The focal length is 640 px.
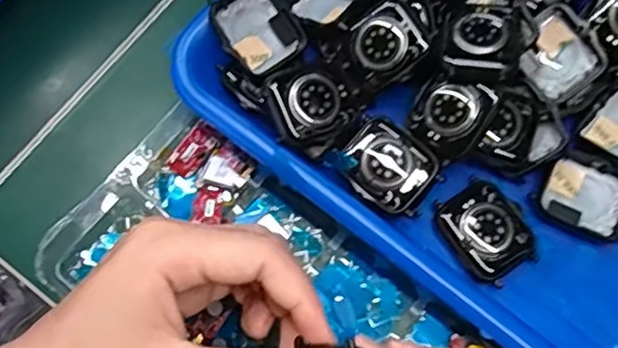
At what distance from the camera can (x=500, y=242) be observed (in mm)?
291

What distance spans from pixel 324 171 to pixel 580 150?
0.411ft

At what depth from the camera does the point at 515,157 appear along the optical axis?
300 mm

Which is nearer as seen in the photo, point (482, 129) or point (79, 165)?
point (482, 129)

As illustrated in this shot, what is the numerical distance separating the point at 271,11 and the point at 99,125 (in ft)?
0.347

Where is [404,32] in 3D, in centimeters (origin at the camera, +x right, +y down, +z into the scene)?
(4.4, -6.5, 29.3)

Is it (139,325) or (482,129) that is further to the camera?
(482,129)

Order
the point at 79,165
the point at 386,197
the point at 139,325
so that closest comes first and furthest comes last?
1. the point at 139,325
2. the point at 386,197
3. the point at 79,165

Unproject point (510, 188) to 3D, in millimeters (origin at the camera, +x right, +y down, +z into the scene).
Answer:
(98, 7, 308)

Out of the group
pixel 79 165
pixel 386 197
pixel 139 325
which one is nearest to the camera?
pixel 139 325

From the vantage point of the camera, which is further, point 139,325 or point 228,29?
point 228,29

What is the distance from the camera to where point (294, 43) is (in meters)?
0.312

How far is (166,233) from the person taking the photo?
8.64 inches

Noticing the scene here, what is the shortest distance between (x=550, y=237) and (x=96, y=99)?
240 mm

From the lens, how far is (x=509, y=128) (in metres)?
0.294

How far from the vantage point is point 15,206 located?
32.5cm

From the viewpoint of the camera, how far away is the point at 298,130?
288mm

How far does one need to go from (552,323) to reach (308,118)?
0.149 metres

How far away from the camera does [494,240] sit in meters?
0.290

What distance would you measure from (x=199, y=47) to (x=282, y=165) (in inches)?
2.86

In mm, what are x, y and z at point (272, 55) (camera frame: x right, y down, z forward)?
(-18, -58, 310)

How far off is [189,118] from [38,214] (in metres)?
0.089

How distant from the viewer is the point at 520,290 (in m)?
0.300
